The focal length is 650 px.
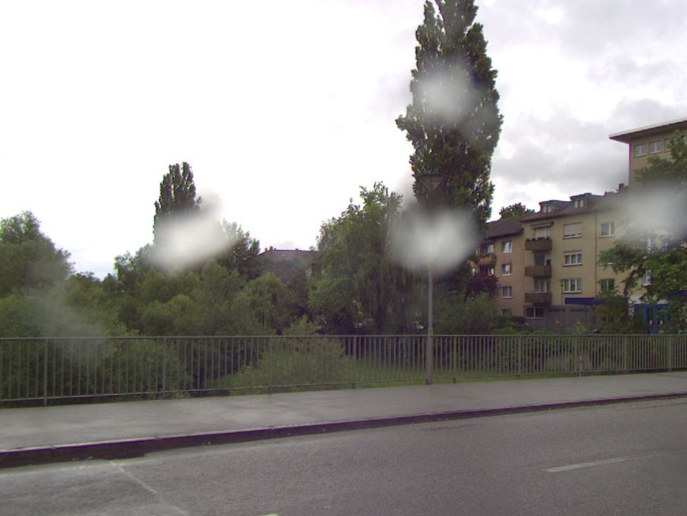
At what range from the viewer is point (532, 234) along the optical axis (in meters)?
73.4

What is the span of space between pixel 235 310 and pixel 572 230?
1459 inches

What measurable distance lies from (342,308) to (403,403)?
2505 inches

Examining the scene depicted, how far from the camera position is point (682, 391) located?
41.9 ft

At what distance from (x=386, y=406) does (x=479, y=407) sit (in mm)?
1578

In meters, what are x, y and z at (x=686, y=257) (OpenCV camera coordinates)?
(20.30, 0.04, 39.31)

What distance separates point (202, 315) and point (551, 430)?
51359 millimetres

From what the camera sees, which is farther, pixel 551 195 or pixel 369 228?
pixel 551 195

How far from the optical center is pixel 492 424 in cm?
877

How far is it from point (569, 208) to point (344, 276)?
25.5 m

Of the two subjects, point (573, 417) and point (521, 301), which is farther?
point (521, 301)

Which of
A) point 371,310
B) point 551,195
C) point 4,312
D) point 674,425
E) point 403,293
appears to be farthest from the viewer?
point 551,195

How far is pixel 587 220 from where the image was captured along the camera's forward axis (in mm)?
69067

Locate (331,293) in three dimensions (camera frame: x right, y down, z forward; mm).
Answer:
(-1348, 3921, 73617)

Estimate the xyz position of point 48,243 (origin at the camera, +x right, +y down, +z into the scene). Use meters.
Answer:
(-30.29, -1.46, 65.41)

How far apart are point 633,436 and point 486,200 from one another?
5755cm

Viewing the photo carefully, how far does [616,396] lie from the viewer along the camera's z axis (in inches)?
478

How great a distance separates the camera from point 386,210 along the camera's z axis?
74.2 m

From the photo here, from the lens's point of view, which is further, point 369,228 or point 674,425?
point 369,228

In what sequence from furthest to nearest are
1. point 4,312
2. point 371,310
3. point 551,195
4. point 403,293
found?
1. point 551,195
2. point 371,310
3. point 403,293
4. point 4,312

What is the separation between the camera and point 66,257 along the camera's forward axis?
70451mm

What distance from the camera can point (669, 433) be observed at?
8.21m

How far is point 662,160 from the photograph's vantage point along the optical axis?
4366 cm
